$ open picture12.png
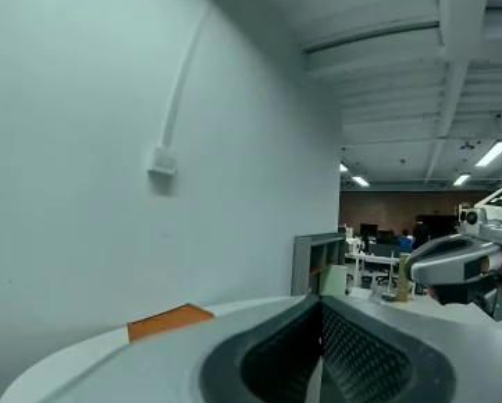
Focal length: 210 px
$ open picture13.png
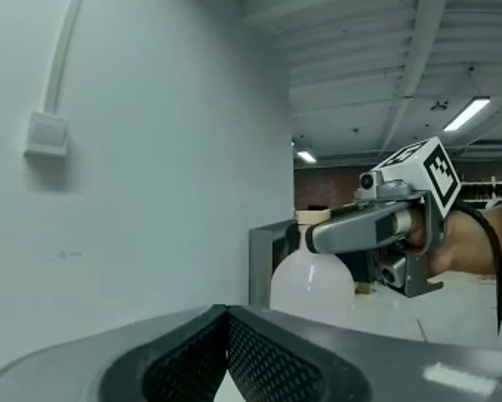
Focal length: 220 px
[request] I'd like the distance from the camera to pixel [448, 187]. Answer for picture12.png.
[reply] Somewhere near 357.3 cm.
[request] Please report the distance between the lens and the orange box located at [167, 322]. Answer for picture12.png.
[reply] I'd say 65.4 cm.
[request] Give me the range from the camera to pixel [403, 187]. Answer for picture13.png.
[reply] 20.4 cm, roughly.
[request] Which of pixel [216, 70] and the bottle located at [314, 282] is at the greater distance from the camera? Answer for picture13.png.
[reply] I'd go with pixel [216, 70].
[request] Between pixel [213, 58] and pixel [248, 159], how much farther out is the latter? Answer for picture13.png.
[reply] Looks like 31.4 cm.
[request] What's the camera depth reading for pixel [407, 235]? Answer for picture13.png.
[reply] Its depth is about 20.1 cm.
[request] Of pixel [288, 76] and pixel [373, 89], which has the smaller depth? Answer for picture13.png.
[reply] Pixel [288, 76] is closest.
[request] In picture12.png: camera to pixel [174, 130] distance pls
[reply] Its depth is about 84.1 cm.
